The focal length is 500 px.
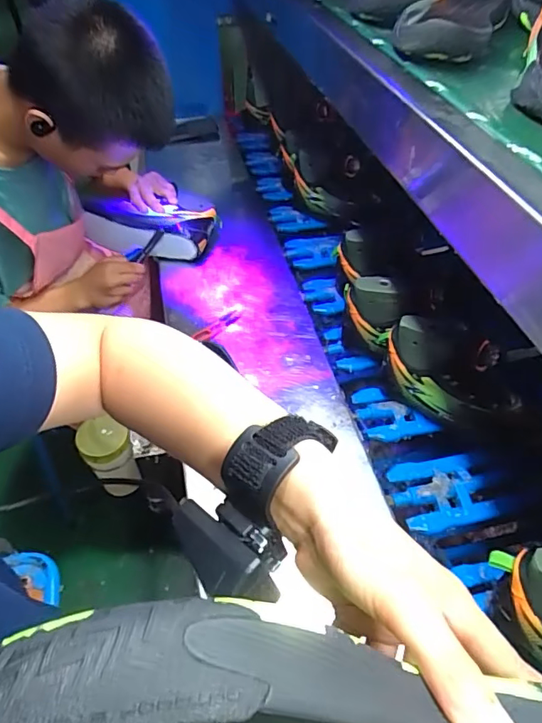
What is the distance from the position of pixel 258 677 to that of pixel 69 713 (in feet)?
0.16

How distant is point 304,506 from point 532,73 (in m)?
0.45

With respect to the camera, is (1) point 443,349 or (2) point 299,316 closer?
(1) point 443,349

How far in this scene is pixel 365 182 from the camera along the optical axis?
1.04m

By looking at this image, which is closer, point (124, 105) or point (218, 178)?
point (124, 105)

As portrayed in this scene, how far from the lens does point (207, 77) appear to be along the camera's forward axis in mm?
1426

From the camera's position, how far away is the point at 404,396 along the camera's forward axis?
0.73 meters

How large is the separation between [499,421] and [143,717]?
65.7 cm

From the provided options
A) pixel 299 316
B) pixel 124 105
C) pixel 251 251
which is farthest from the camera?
pixel 251 251

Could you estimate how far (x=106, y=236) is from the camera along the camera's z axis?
938 millimetres

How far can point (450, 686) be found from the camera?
172mm

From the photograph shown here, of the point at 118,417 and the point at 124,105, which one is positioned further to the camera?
the point at 124,105

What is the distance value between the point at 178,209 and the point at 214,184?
475 mm

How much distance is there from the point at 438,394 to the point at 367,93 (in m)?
0.40

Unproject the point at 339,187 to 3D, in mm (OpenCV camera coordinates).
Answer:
(146, -370, 1063)

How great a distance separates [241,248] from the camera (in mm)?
1010

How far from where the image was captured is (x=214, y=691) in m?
0.13

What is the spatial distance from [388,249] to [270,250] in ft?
0.82

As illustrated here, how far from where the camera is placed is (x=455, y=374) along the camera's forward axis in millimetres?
691

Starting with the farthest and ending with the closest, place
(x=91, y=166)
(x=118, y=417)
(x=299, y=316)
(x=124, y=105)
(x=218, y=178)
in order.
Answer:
(x=218, y=178) → (x=299, y=316) → (x=91, y=166) → (x=124, y=105) → (x=118, y=417)

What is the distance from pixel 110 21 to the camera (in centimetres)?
60.6

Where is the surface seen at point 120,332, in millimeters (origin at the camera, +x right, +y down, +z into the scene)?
(-97, -18, 323)

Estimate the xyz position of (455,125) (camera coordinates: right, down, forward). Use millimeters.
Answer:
(164, -209, 444)
